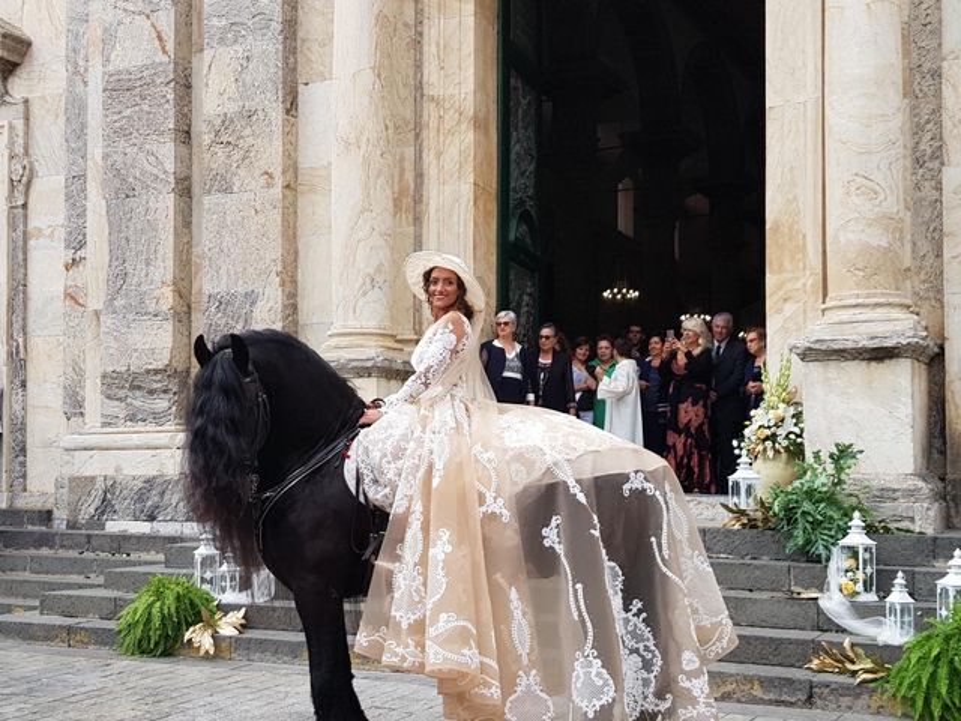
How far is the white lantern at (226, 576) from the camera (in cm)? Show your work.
Opposite edges: (227, 555), (227, 598)
Physical span ≈ 34.4 cm
Span in the image = 598 - 555 = 43 px
Focal length ≈ 1180 px
Distance = focal length × physical span / span in the image = 1180 × 34.4 / 43 = 944.0 cm
